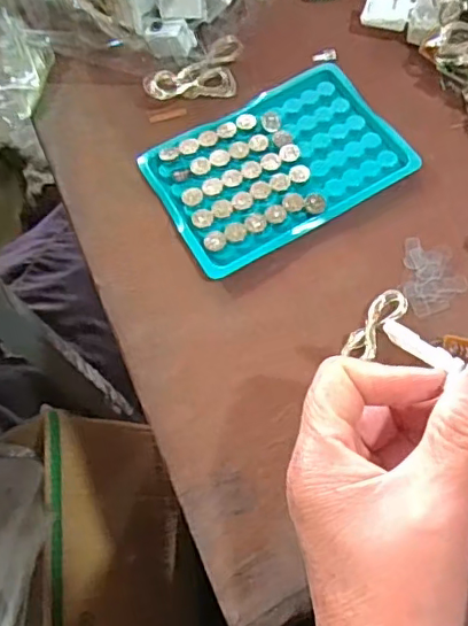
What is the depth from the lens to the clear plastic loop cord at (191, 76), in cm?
38.8
